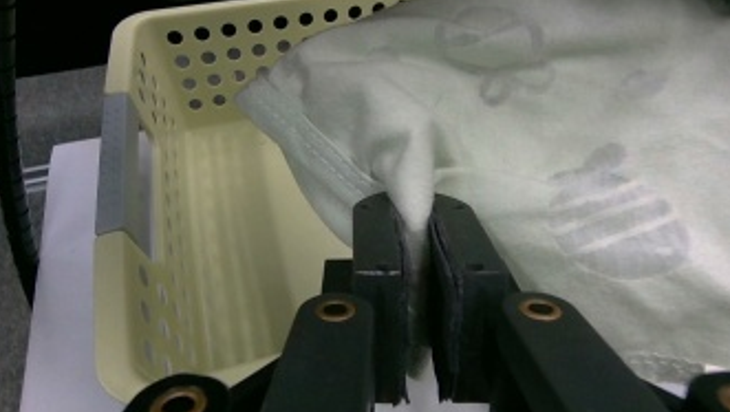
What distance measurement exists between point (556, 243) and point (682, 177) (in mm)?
33

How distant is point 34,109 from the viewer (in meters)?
1.287

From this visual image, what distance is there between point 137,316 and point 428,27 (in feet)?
0.430

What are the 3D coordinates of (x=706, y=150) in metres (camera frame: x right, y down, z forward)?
(0.077, -0.012, 0.107)

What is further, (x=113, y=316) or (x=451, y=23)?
(x=113, y=316)

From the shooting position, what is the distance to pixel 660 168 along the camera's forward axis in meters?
0.109

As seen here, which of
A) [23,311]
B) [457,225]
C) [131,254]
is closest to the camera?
[457,225]

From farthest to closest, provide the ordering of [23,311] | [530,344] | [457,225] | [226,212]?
[23,311]
[226,212]
[457,225]
[530,344]

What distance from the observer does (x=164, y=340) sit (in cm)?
18.0

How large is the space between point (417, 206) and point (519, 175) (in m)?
0.034

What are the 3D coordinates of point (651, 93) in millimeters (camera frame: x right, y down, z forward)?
(69, -27, 115)

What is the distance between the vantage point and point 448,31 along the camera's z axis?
0.129 metres

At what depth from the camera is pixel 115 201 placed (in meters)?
0.179

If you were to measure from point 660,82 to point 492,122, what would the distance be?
0.132 feet

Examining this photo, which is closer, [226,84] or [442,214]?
[442,214]

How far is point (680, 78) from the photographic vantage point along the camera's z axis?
0.113 meters

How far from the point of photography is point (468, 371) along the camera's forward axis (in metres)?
0.077

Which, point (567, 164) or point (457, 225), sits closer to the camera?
point (457, 225)

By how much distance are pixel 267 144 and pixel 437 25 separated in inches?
7.82

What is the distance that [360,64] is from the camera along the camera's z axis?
0.127 metres

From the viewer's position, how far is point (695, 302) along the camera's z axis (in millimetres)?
95

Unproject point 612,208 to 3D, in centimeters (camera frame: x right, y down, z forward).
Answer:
(5.5, 0.0, 10.6)

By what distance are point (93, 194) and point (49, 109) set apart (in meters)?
1.241
